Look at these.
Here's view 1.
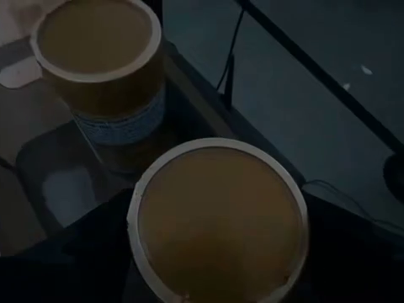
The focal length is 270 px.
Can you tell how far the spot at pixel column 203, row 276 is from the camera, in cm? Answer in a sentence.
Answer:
Relative to the camera, the spot at pixel column 203, row 276 sits at a depth of 8.1 cm.
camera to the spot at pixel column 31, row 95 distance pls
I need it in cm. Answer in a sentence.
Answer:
From the viewpoint of this photo, the spot at pixel column 31, row 95 is 20.2 cm away.
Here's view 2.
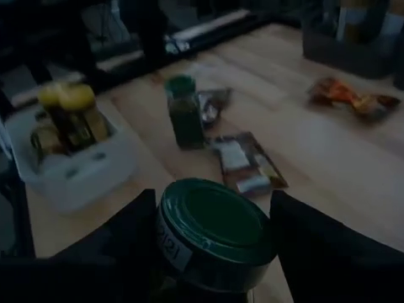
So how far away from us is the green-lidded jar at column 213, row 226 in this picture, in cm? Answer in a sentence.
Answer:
The green-lidded jar at column 213, row 226 has a depth from the camera of 8.7 cm.
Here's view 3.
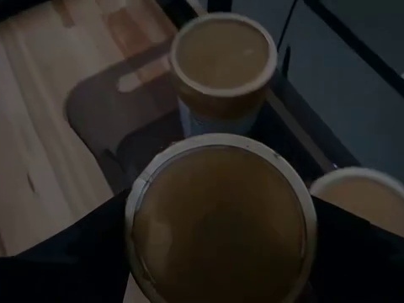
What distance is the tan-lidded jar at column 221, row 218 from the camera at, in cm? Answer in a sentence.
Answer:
Measured from the camera, the tan-lidded jar at column 221, row 218 is 8.1 cm away.
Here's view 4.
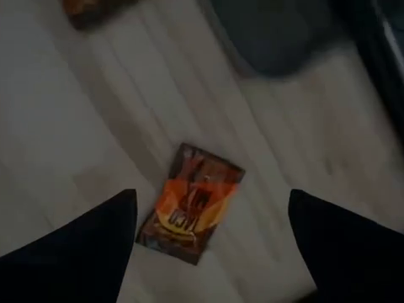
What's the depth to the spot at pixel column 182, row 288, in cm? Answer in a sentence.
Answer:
The distance between the camera and the spot at pixel column 182, row 288 comes out to 32.1 cm.
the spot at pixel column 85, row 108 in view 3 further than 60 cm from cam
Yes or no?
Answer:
No.
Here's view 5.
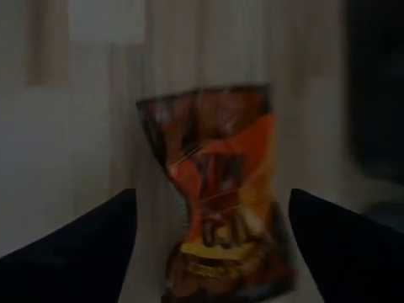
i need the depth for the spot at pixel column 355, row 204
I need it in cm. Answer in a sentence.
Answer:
Along the camera's viewing axis, the spot at pixel column 355, row 204 is 18.8 cm out.
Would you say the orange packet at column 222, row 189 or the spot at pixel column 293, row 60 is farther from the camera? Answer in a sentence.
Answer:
Comparing how far the orange packet at column 222, row 189 and the spot at pixel column 293, row 60 are from the camera, the farther is the spot at pixel column 293, row 60.
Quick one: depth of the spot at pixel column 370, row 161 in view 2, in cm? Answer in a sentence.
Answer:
The camera depth at the spot at pixel column 370, row 161 in view 2 is 36.1 cm.
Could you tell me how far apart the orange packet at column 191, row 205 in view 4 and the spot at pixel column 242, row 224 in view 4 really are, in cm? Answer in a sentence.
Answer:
The estimated distance from the spot at pixel column 242, row 224 in view 4 to the orange packet at column 191, row 205 in view 4 is 6.6 cm.
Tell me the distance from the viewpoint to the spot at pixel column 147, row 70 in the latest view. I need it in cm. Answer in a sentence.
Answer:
The distance between the camera and the spot at pixel column 147, row 70 in the latest view comes out to 16.4 cm.
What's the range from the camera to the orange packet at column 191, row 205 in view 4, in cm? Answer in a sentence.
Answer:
The distance between the lens and the orange packet at column 191, row 205 in view 4 is 29.6 cm.
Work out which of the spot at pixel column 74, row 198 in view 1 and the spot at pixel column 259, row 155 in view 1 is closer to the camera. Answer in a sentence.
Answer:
Comparing how far the spot at pixel column 74, row 198 in view 1 and the spot at pixel column 259, row 155 in view 1 are from the camera, the nearer is the spot at pixel column 259, row 155 in view 1.
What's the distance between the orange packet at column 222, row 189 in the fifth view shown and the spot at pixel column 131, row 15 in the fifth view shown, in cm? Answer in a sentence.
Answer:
The 3D distance between the orange packet at column 222, row 189 in the fifth view shown and the spot at pixel column 131, row 15 in the fifth view shown comes to 11.6 cm.
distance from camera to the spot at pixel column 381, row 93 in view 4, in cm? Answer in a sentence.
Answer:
The depth of the spot at pixel column 381, row 93 in view 4 is 31.1 cm.
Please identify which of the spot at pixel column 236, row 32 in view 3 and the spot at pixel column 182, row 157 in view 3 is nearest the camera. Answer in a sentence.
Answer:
Checking the spot at pixel column 236, row 32 in view 3 against the spot at pixel column 182, row 157 in view 3, the one with less depth is the spot at pixel column 182, row 157 in view 3.
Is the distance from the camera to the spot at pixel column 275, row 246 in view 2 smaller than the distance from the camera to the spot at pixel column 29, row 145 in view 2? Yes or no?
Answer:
Yes.
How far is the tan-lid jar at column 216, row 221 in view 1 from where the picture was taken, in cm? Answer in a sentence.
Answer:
From the lens, the tan-lid jar at column 216, row 221 in view 1 is about 8.9 cm away.
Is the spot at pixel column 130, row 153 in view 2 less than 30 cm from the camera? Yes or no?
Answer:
No.
